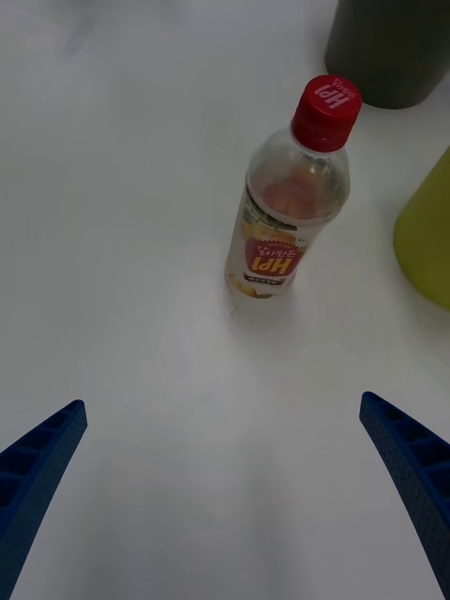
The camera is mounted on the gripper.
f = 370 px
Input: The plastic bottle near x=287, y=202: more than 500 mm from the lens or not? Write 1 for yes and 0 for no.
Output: 0
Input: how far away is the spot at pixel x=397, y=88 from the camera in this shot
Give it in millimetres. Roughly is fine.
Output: 446 mm or so.
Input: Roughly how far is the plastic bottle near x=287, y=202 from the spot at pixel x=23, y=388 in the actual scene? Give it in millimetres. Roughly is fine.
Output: Roughly 246 mm in a straight line.
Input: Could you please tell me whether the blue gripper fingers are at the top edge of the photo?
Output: No, they're at the lower left and right.
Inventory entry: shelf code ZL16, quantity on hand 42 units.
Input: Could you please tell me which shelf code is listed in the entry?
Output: Shelf code ZL16.
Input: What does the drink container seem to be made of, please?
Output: It seems to be made of clear plastic.
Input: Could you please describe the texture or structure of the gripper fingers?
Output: They have a ribbed structure with open gaps between the ribs.
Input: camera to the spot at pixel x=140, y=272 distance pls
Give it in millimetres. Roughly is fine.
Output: Maybe 344 mm.
